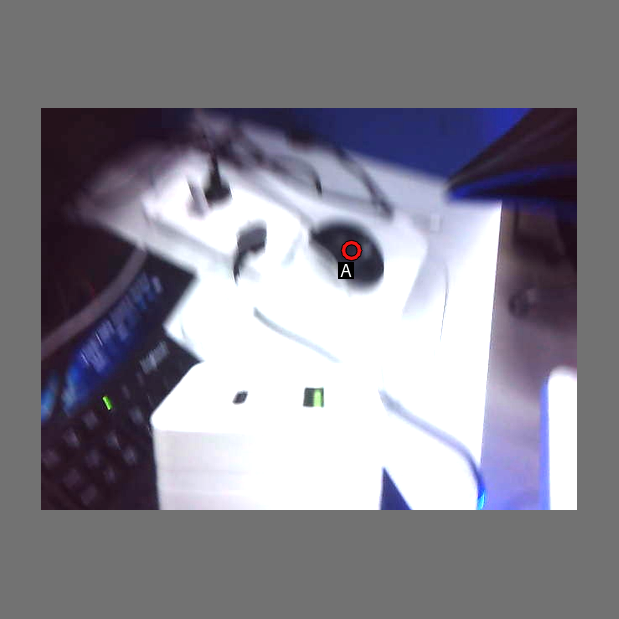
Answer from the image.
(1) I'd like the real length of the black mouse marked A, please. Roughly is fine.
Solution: 10 cm.
